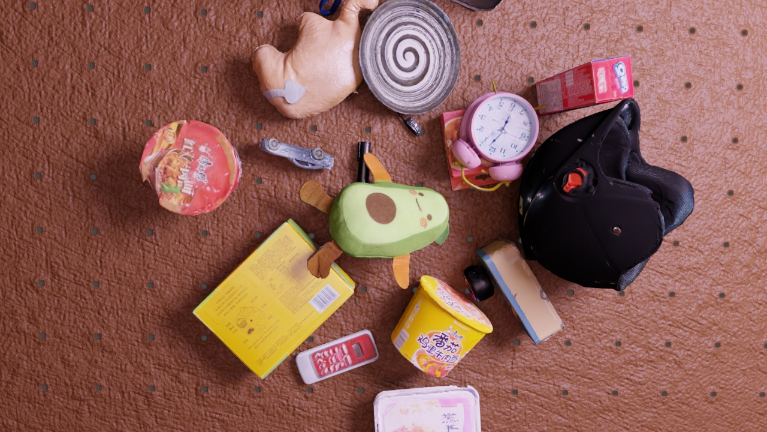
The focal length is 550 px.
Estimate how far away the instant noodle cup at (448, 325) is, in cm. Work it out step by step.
Endpoints: (420, 278), (491, 332)
Physical size ≈ 14.2 cm
Size in pixels = √((491 - 420)² + (332 - 278)²) = 89 px
Distance from the camera = focal length × physical size / size in pixels = 550 × 14.2 / 89 = 87.8 cm
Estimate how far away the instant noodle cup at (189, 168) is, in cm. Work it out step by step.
Endpoints: (138, 167), (241, 167)
Physical size ≈ 15.7 cm
Size in pixels = 241 - 138 = 103 px
Distance from the camera = focal length × physical size / size in pixels = 550 × 15.7 / 103 = 83.8 cm
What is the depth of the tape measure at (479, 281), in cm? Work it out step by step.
Endpoints: (470, 265), (487, 299)
Physical size ≈ 6.2 cm
Size in pixels = √((487 - 470)² + (299 - 265)²) = 38 px
Distance from the camera = focal length × physical size / size in pixels = 550 × 6.2 / 38 = 89.7 cm
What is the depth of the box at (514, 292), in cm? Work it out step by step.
Endpoints: (491, 242), (549, 336)
Physical size ≈ 17.9 cm
Size in pixels = √((549 - 491)² + (336 - 242)²) = 110 px
Distance from the camera = focal length × physical size / size in pixels = 550 × 17.9 / 110 = 89.5 cm
